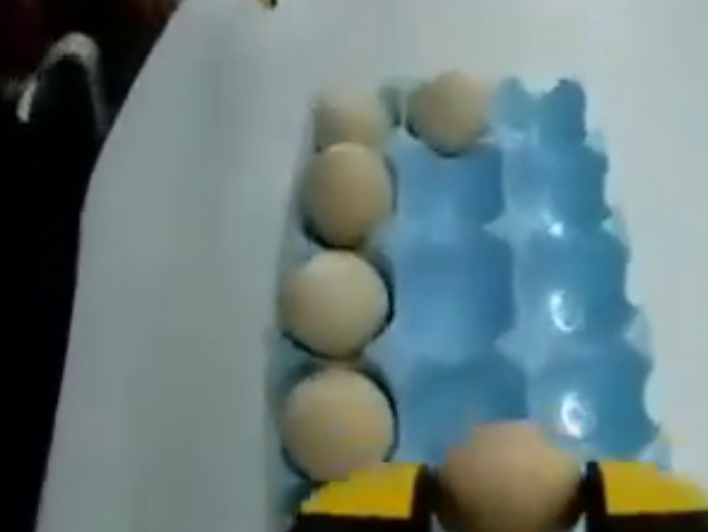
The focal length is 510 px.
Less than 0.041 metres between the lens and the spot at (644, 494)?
No.
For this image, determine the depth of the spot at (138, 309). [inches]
10.2 inches.
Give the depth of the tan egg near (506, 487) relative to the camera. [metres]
0.095 metres.
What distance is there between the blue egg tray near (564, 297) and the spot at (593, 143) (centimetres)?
7.6 centimetres.
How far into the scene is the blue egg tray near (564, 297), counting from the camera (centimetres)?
19.1 centimetres.
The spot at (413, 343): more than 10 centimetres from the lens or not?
Yes.
